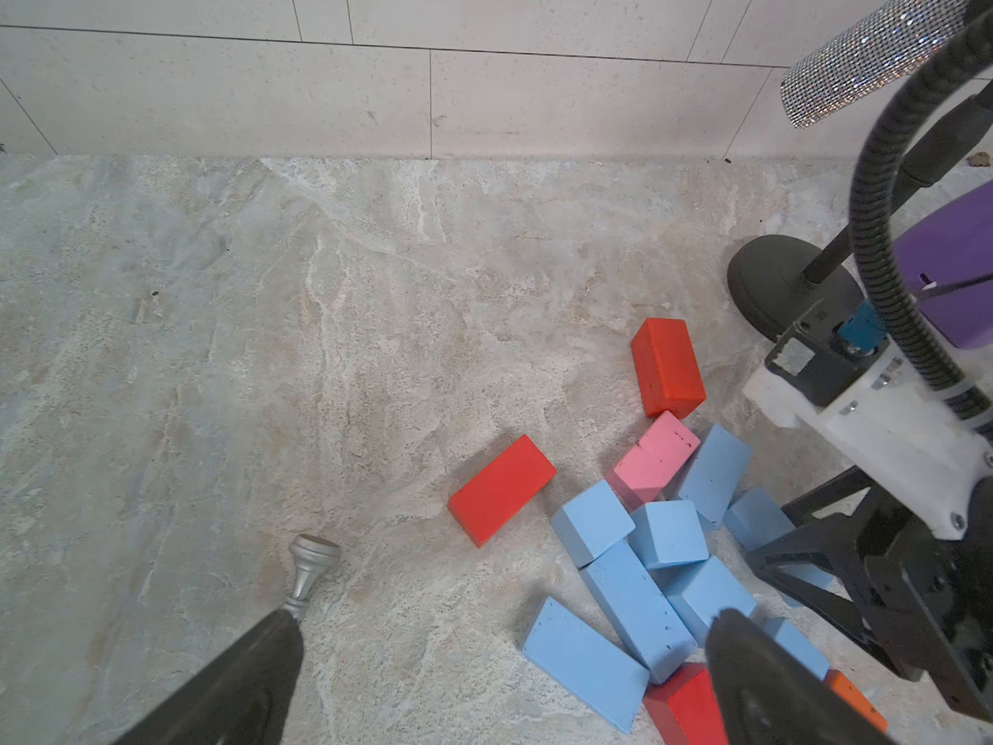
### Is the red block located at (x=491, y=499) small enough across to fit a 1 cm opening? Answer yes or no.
no

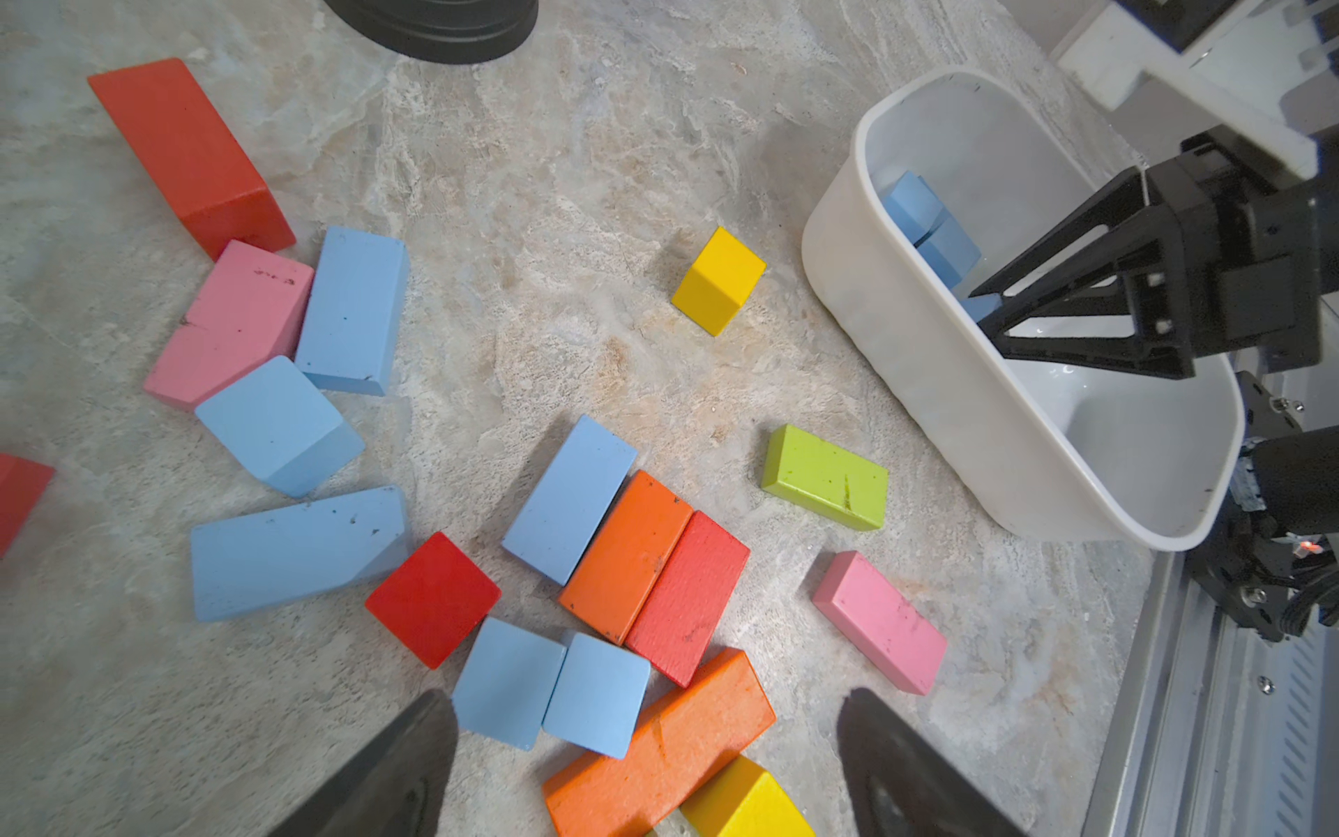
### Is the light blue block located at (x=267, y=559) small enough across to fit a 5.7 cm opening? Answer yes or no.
yes

